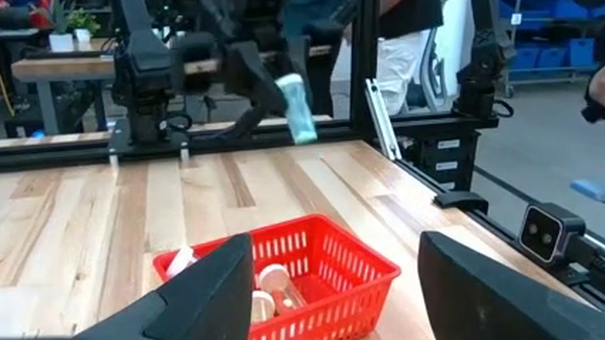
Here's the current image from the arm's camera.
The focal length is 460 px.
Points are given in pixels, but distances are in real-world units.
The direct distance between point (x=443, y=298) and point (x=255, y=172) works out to 59.0 centimetres.
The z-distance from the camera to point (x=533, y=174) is 290.4 centimetres.
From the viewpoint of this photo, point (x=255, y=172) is 67.2 centimetres away.
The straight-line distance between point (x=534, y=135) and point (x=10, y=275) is 382.8 centimetres.
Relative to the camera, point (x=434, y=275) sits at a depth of 9.5 centimetres.
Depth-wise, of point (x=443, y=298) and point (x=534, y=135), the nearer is point (x=443, y=298).
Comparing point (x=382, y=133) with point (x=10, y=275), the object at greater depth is point (x=382, y=133).
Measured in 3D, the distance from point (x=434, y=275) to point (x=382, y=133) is 67.7 centimetres.
